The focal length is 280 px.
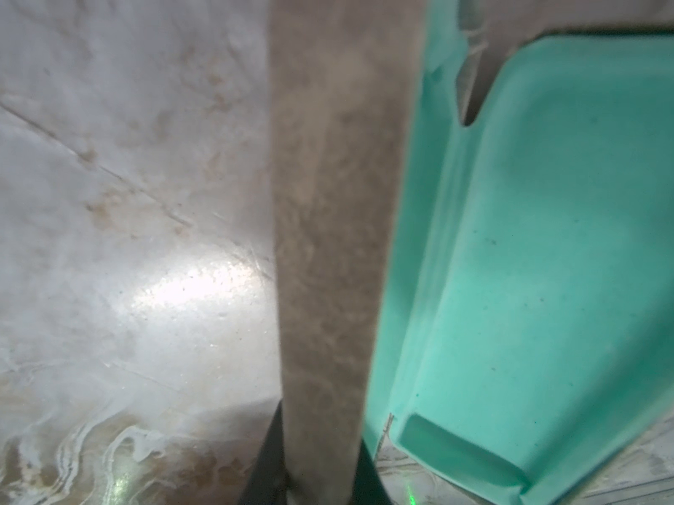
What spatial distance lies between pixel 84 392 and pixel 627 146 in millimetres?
211

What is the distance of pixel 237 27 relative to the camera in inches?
2.66

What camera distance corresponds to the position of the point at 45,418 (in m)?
0.117

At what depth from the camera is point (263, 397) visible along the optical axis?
0.442 feet

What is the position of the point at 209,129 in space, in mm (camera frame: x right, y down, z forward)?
(-36, -32, 76)

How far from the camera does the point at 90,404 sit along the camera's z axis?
0.387ft

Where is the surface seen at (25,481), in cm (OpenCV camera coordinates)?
(-16.4, 11.2, 13.5)

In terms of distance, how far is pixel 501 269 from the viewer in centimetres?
10.9

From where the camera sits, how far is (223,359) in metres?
0.119

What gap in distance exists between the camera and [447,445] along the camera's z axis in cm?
14.9

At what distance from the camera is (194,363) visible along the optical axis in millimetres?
117

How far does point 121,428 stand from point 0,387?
0.050m

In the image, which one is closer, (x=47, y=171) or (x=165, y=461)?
(x=47, y=171)

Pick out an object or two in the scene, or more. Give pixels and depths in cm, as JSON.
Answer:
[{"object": "teal-lined tray", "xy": [572, 262], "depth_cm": 10.4}]

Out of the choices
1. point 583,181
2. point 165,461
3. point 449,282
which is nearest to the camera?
point 583,181

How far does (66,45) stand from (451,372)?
0.167 meters

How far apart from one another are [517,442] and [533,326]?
2.48 inches

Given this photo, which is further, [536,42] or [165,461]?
[165,461]
